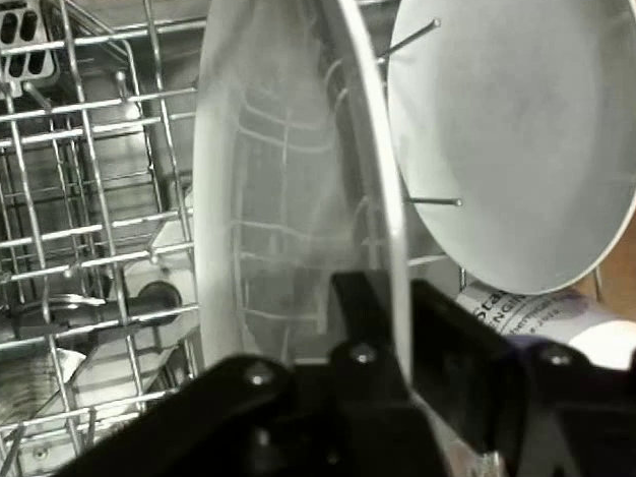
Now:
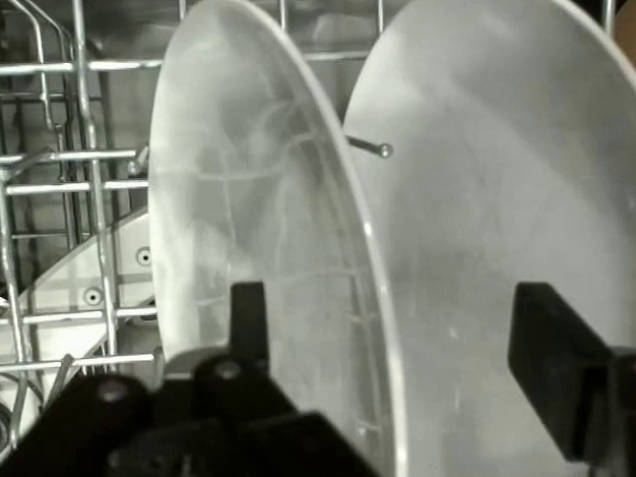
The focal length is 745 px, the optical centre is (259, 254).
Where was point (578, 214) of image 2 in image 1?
[563, 13]
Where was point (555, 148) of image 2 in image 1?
out of view
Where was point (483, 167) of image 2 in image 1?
[499, 19]
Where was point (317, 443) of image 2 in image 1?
on the gripper
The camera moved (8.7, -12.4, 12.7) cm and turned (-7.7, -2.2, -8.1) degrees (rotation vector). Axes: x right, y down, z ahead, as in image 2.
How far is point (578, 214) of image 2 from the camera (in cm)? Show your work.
Same point in image 1: (563, 13)
Lens distortion: small
Without the rotation = (563, 13) rotated by (7.7, 2.2, 8.1) degrees = (654, -57)
Parallax in y = -57 − 214 = -271 px
Pixels from centre = -57 − 254 = -311 px
Depth = (focal length × move down − pixels from centre × move ahead) ÷ parallax = (745 × (-12.4) − (-311) × 12.7) ÷ (-271) = (-9238 − (-3949.7)) ÷ (-271) = -5288.3 ÷ (-271) = 19.5 cm
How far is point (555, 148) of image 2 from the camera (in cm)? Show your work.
Same point in image 1: out of view, so can't triangulate
Estimated depth ≈ 20.3 cm
